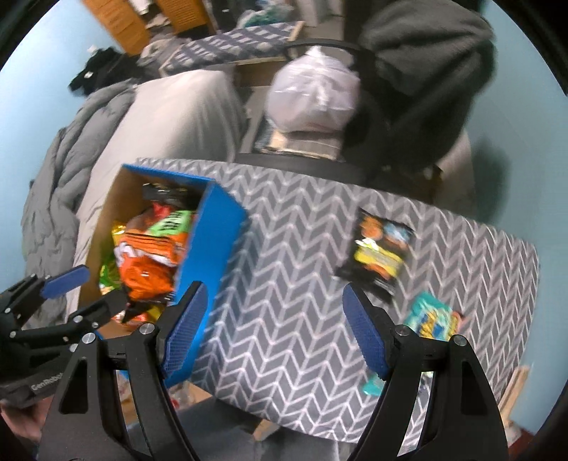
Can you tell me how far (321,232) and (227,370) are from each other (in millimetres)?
257

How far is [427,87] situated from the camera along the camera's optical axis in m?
0.241

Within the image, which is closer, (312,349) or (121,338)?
(121,338)

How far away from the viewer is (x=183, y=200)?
27.1 cm

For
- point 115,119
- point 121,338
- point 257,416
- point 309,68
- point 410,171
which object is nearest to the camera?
point 121,338

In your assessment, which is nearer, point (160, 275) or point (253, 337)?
point (160, 275)

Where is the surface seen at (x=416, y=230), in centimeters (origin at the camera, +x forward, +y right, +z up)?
(27.3, 20.7, -0.1)

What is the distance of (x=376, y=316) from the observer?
80mm

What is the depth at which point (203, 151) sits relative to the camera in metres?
1.008

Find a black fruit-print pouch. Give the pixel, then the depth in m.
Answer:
(378, 256), 0.251 m

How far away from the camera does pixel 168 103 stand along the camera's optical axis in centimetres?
89.9

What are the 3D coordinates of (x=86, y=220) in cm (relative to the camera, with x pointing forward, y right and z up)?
(85.8, -102.2, 5.0)

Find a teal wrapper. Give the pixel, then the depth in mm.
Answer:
[431, 321], 215 mm

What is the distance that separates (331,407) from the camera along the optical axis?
0.764 ft

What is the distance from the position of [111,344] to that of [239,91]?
1.758m

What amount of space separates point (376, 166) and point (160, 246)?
55.2 cm

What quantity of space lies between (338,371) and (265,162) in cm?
39.1

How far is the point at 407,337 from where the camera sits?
0.216 ft

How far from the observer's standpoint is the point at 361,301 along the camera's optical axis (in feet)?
0.299
